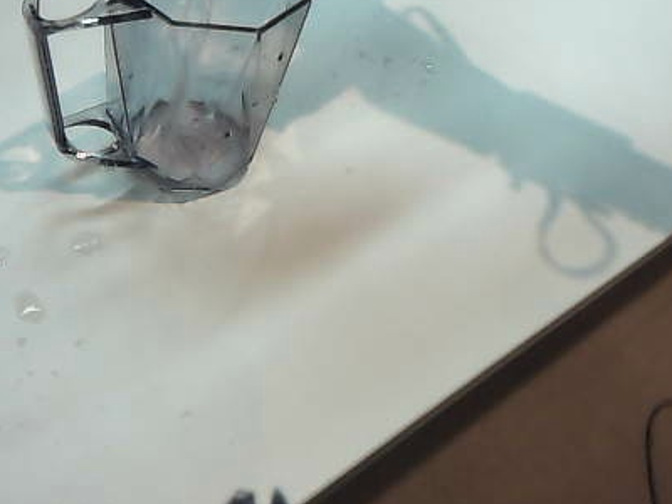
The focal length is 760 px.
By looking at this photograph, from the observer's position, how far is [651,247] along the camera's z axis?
1.317 feet

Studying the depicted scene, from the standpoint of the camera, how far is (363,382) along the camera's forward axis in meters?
0.318

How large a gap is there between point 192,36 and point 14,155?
0.391 feet

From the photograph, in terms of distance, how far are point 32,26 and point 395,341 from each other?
0.624 ft

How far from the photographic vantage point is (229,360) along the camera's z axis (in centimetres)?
30.9

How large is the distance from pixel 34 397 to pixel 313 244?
0.134 m

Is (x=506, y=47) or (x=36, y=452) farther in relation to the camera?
(x=506, y=47)

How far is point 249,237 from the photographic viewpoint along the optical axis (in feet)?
1.137

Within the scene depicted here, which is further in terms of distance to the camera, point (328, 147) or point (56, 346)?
point (328, 147)

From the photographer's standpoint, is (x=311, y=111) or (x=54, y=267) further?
(x=311, y=111)

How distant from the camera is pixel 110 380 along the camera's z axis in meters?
0.293

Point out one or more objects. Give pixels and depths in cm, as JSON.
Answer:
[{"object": "table", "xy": [286, 318], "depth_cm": 32.7}, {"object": "grey-tinted mug", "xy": [194, 47], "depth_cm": 28.2}]

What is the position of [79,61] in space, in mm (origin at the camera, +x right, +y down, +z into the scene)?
(-131, -98, 386)

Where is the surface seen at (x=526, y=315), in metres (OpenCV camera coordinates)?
(0.089, 0.029, 0.357)

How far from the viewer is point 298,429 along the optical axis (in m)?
0.299

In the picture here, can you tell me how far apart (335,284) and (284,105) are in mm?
113

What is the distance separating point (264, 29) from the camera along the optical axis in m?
0.279

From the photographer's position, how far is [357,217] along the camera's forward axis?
367 millimetres
